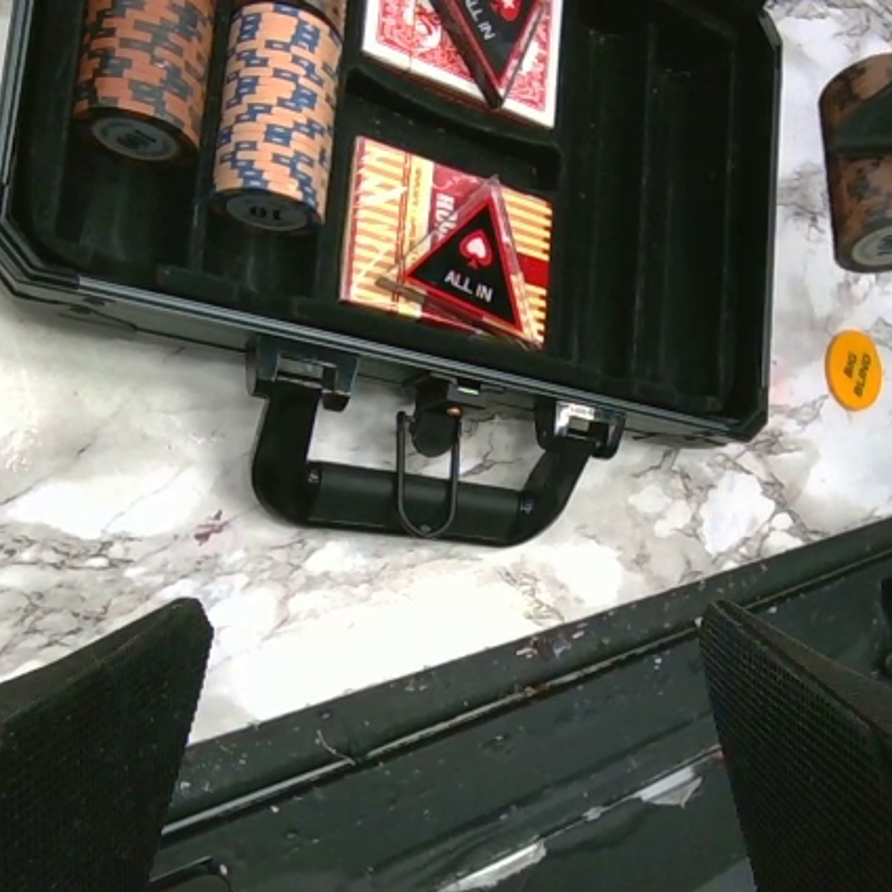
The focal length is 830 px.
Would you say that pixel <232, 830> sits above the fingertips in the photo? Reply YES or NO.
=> NO.
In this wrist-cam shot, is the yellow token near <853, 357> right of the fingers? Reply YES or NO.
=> YES
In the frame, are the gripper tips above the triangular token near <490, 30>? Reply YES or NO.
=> NO.
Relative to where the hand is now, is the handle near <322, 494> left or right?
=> My answer: left.
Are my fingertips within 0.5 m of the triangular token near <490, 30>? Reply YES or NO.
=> YES
